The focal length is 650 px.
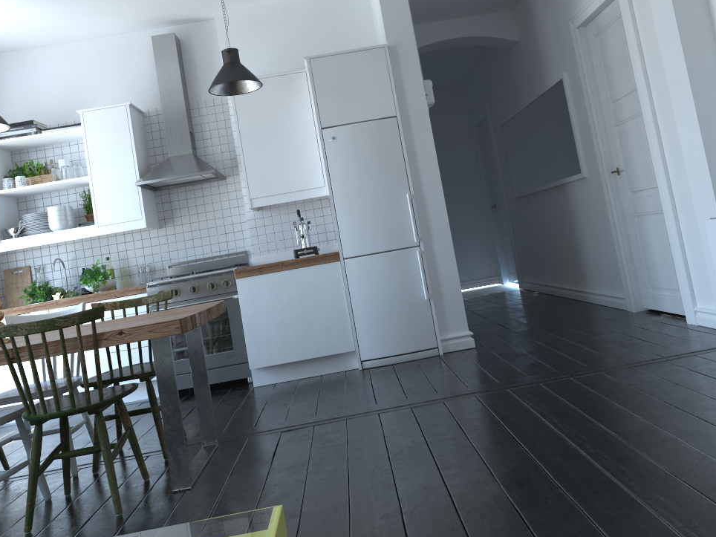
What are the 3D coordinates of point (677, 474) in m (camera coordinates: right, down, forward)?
(1.01, 0.65, 2.16)

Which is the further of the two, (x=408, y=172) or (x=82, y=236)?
(x=82, y=236)

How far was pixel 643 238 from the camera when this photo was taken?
500cm

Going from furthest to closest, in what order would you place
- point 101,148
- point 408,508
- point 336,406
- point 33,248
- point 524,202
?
point 524,202 → point 33,248 → point 101,148 → point 336,406 → point 408,508

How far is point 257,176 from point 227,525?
11.1 ft

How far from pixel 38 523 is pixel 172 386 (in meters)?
0.73

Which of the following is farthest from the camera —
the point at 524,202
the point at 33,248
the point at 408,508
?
the point at 524,202

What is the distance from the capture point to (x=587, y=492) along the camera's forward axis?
2.15 metres

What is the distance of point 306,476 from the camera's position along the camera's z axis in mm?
2796

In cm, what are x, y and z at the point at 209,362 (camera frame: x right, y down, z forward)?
(-112, 70, 505)

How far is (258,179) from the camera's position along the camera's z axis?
5.16 meters

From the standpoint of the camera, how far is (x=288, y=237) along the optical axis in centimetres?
555

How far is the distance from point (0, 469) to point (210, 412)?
1341 mm

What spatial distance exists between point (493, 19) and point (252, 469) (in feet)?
17.9

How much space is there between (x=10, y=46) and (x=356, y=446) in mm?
4714

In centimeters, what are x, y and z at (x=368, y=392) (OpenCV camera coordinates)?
(6, 75, 411)

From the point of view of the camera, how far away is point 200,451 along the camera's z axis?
3.39m

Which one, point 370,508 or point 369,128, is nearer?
point 370,508

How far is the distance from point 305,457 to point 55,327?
1.21m

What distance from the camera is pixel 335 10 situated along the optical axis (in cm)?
551

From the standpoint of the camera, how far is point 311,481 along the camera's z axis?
271 centimetres

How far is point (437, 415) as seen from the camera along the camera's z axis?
3.33 meters
